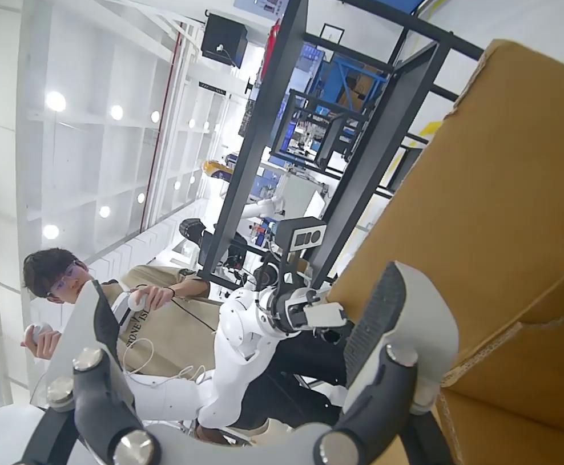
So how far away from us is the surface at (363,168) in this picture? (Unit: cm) 84.8 cm.
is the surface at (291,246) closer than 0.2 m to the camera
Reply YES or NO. NO.
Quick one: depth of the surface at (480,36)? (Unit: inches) 79.5 in.
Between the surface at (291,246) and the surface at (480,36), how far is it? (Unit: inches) 100.0 in.
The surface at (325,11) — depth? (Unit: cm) 349.0 cm.
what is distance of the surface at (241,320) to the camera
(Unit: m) 0.415 m.
